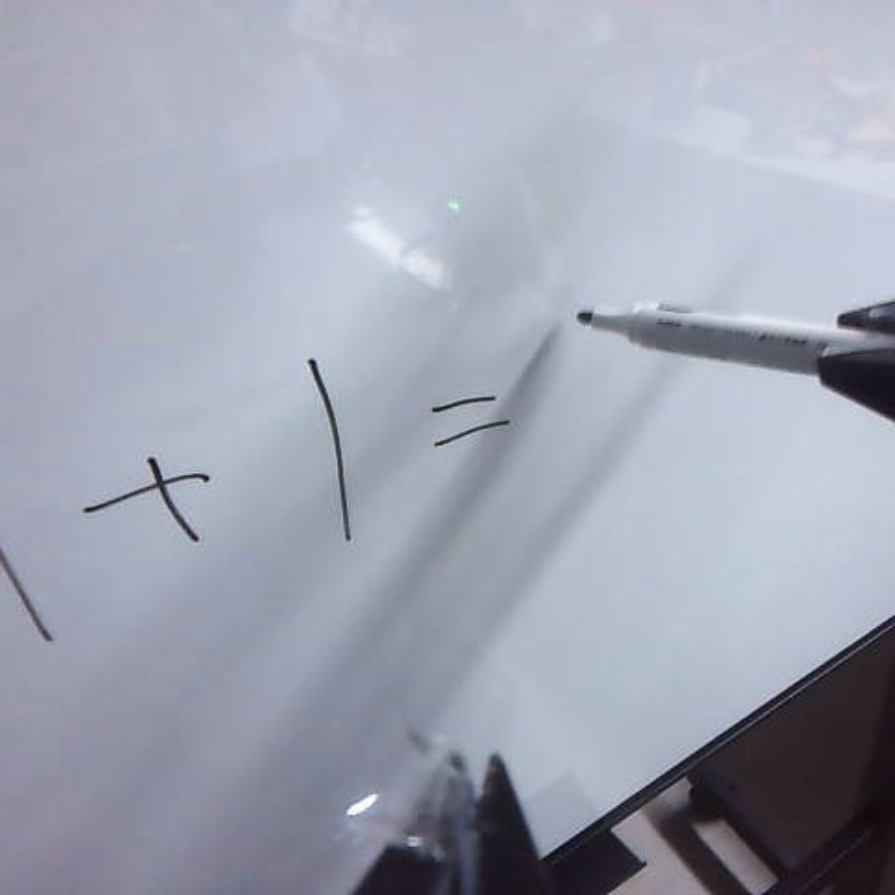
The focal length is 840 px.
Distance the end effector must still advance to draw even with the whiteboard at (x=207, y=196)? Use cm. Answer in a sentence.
The forward distance from the fingertips along the gripper's axis to the whiteboard at (x=207, y=196) is 15.9 cm.
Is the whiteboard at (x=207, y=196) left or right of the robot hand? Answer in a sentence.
In this image, the whiteboard at (x=207, y=196) sits on the gripper's left.
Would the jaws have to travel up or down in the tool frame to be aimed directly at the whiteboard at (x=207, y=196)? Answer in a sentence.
In the gripper's frame, pointing straight at the whiteboard at (x=207, y=196) requires the gripper to move up.
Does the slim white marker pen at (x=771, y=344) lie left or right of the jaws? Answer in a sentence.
Horizontally, the slim white marker pen at (x=771, y=344) is offset from the gripper to the right.
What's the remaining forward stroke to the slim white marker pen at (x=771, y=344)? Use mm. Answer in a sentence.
In the gripper's forward direction, the gap from the tips to the slim white marker pen at (x=771, y=344) measures 175 mm.
